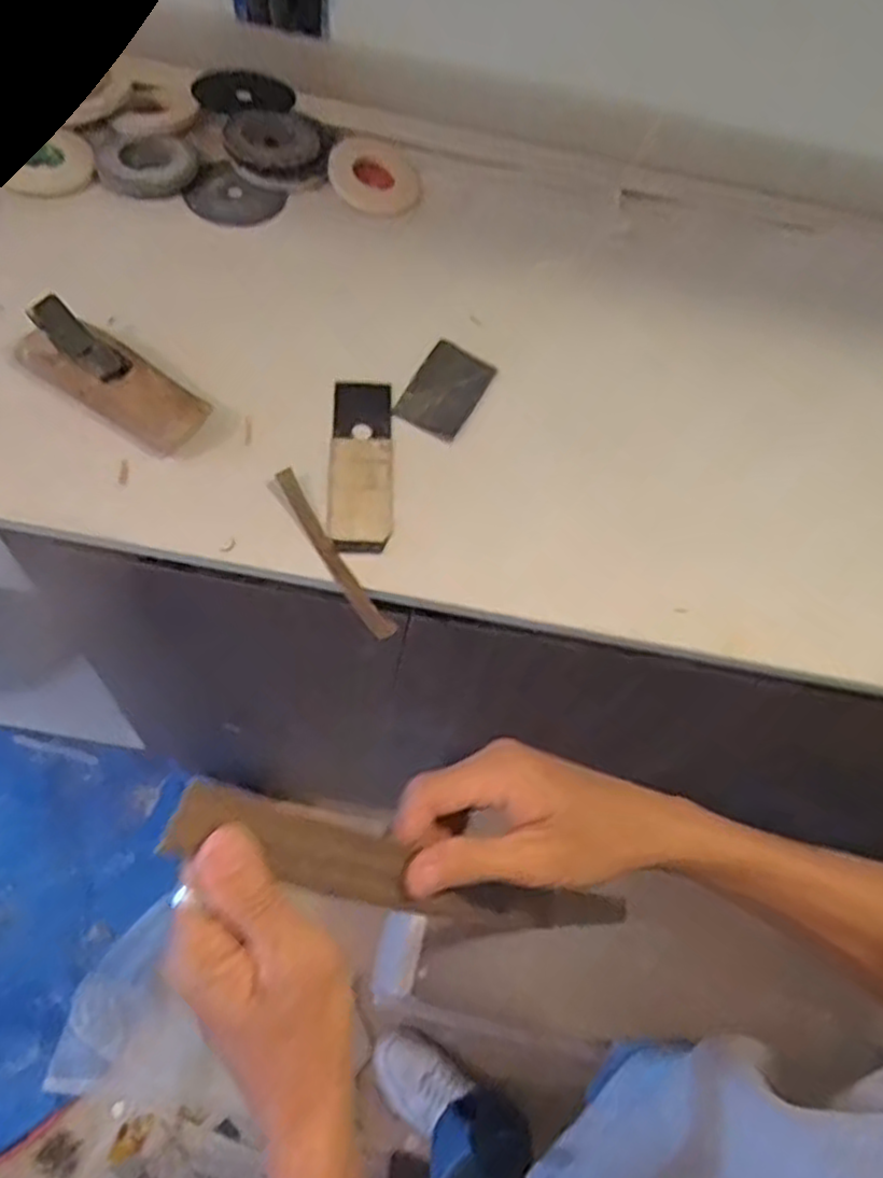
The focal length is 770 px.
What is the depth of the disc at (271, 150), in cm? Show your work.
Edge pixels: (222, 142), (332, 142)
True size ≈ 11.5 cm
Size in pixels = 332 - 222 = 110 px
Depth = focal length × true size / size in pixels = 770 × 11.5 / 110 = 80.5 cm
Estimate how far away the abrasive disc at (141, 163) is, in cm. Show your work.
Edge pixels: (96, 167), (199, 167)
True size ≈ 10.6 cm
Size in pixels = 199 - 96 = 103 px
Depth = focal length × true size / size in pixels = 770 × 10.6 / 103 = 79.2 cm
